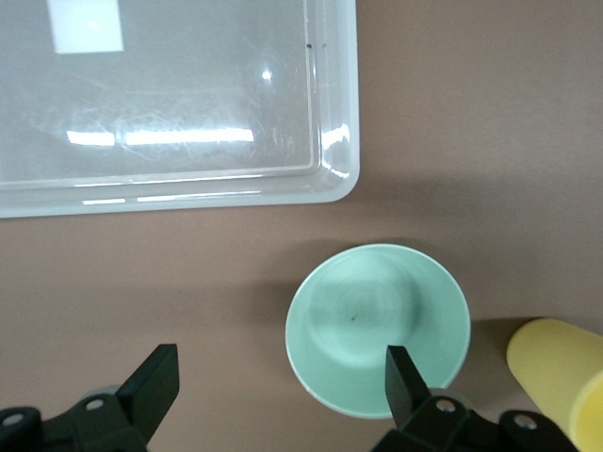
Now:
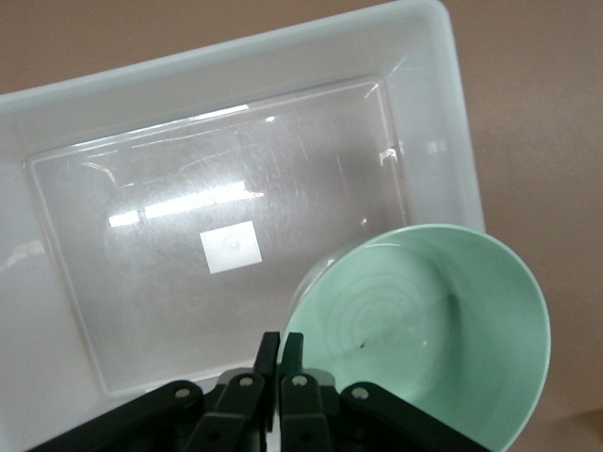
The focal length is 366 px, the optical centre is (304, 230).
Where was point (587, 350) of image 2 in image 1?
[505, 244]
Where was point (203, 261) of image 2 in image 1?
[50, 35]
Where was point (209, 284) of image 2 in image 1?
[55, 68]
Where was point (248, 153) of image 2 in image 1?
out of view
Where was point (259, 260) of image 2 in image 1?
[119, 48]
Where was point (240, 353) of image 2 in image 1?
[84, 165]
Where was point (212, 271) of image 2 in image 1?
[58, 50]
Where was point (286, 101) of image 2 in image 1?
out of view
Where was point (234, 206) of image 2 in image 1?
out of view
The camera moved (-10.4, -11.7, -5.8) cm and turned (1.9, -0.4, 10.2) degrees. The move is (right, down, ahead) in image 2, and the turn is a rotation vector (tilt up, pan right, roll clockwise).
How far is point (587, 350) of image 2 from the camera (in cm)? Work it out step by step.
In image 1: (505, 244)
Lens distortion: small
Without the rotation = (505, 244) rotated by (-1.9, 0.4, -10.2) degrees = (509, 220)
Shift in y = 220 - 350 = -130 px
Pixels from centre = 220 - 230 = -10 px
Depth = (focal length * move down - pixels from centre * move ahead) / shift = (366 * (-11.7) - (-10) * (-5.8)) / (-130) = (-4282.2 - 58) / (-130) = -4340.2 / (-130) = 33.4 cm
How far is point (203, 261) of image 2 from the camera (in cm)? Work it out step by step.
In image 1: (50, 35)
Lens distortion: small
Without the rotation = (50, 35) rotated by (-1.9, 0.4, -10.2) degrees = (29, 98)
Shift in x = 29 - 203 = -174 px
Pixels from centre = 29 - 304 = -275 px
Depth = (focal length * move right - pixels from centre * move ahead) / shift = (366 * (-10.4) - (-275) * (-5.8)) / (-174) = (-3806.4 - 1595) / (-174) = -5401.4 / (-174) = 31.0 cm
